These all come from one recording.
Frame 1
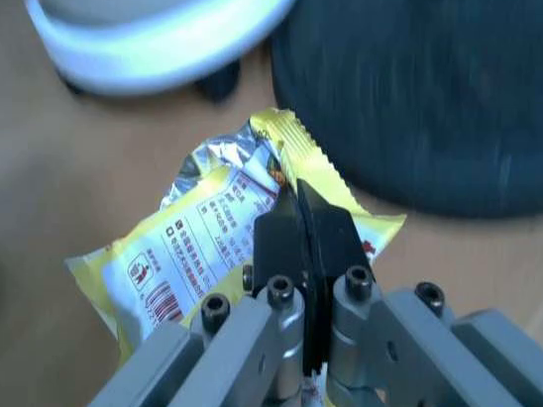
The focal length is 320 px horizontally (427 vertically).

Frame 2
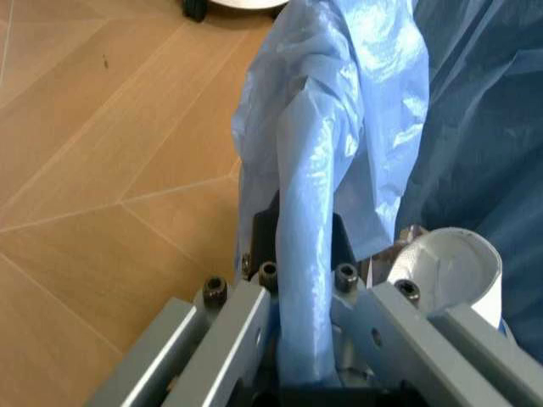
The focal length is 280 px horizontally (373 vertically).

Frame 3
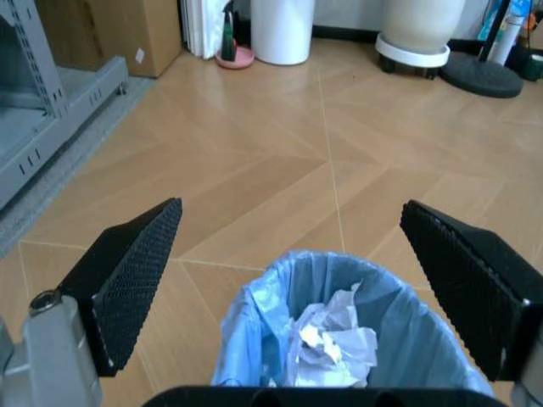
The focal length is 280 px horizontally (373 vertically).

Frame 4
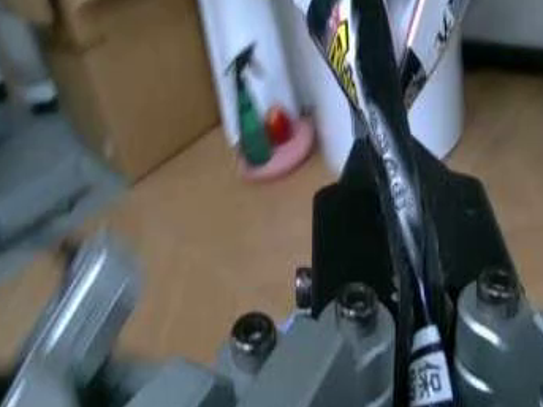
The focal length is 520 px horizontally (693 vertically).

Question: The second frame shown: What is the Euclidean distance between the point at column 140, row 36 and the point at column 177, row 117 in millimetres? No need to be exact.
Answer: ~216 mm.

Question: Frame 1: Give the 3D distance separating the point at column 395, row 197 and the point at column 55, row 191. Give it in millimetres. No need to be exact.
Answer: ~410 mm.

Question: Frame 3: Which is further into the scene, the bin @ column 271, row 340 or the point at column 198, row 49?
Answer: The point at column 198, row 49.

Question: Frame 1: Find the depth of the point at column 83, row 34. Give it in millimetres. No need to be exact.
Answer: ~361 mm.

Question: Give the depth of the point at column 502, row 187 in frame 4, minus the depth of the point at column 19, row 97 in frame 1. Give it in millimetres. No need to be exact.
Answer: 477 mm.

